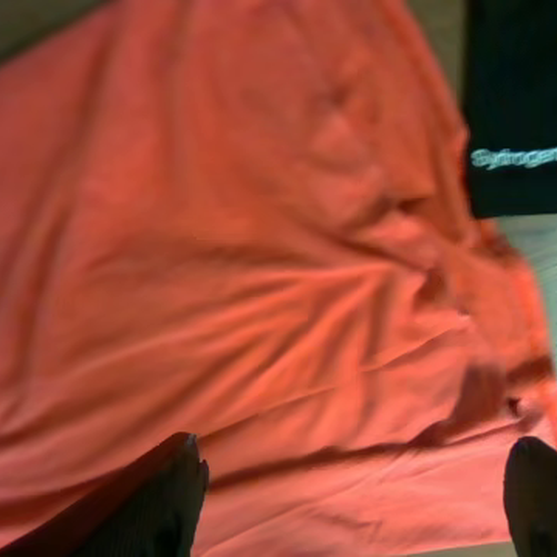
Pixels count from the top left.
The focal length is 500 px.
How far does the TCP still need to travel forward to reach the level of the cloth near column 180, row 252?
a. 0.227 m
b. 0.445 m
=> a
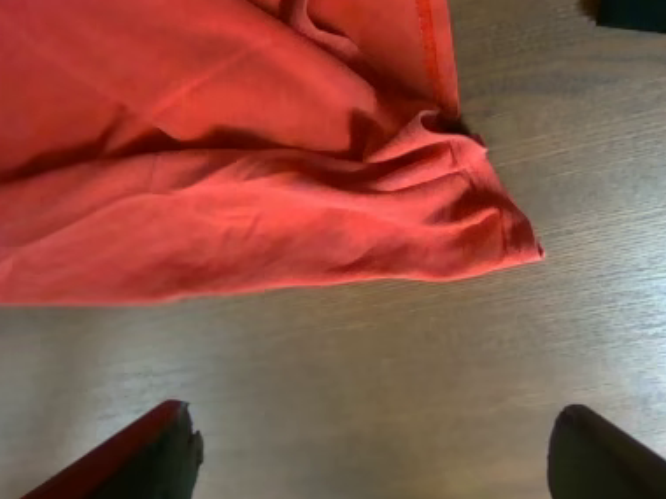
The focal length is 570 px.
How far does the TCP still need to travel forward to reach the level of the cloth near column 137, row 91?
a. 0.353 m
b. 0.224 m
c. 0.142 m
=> b
